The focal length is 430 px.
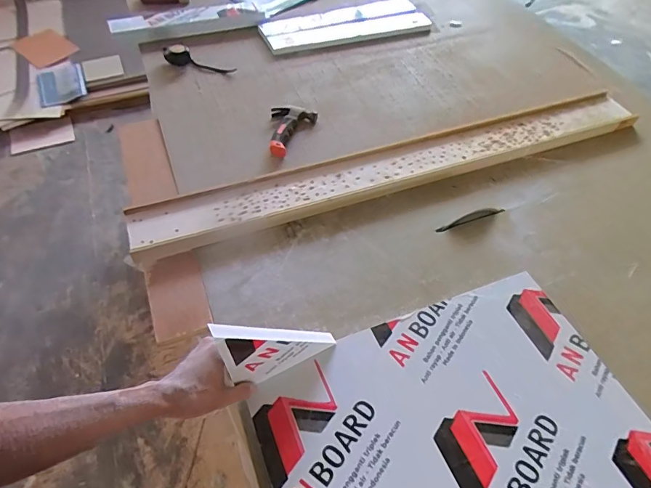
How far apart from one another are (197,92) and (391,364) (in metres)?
0.78

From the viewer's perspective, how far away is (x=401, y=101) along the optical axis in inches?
40.35

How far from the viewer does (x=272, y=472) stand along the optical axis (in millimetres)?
532

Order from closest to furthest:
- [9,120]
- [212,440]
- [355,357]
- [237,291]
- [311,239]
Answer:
[355,357], [237,291], [311,239], [212,440], [9,120]

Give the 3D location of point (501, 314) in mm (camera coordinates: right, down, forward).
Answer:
(275, 110, 665)

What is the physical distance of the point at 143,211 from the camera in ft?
2.56

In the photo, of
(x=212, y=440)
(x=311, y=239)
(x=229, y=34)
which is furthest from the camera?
(x=212, y=440)

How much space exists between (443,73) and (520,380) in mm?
780

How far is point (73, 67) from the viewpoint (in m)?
2.15

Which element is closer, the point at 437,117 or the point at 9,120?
the point at 437,117

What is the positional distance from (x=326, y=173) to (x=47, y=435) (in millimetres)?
615

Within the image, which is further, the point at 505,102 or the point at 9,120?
the point at 9,120

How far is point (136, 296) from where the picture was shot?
1.55 m

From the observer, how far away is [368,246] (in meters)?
0.78

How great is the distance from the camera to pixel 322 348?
614 millimetres

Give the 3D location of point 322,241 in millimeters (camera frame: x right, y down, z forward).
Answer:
(-6, -5, 785)

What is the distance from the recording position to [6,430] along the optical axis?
0.40 metres

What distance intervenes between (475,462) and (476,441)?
0.03 metres

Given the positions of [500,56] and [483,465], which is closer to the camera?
[483,465]

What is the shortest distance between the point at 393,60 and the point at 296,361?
840 millimetres

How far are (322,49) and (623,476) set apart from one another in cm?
107.2

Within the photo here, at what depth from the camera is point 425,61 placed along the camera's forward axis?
110.3 centimetres

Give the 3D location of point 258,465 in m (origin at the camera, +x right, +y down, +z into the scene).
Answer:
(-0.087, 0.287, 0.552)
